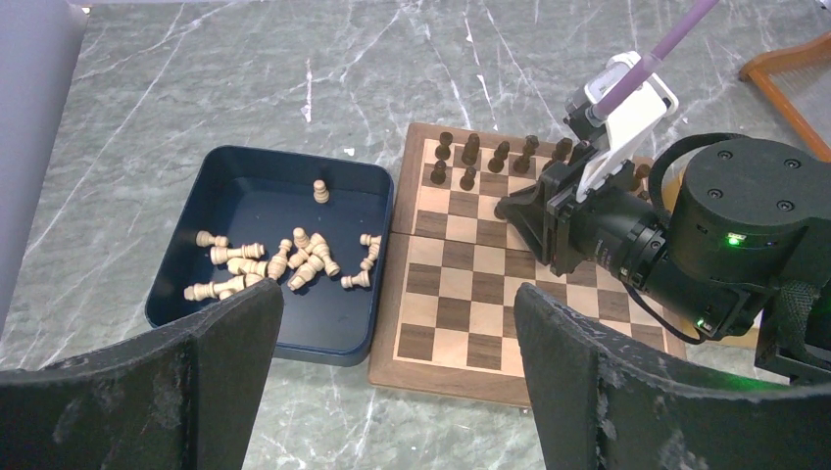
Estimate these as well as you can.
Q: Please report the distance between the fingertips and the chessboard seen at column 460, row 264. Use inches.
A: 10.5in
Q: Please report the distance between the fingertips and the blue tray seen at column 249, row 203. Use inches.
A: 13.7in
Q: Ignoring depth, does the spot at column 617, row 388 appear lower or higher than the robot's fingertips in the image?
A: lower
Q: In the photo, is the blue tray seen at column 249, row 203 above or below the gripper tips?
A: above
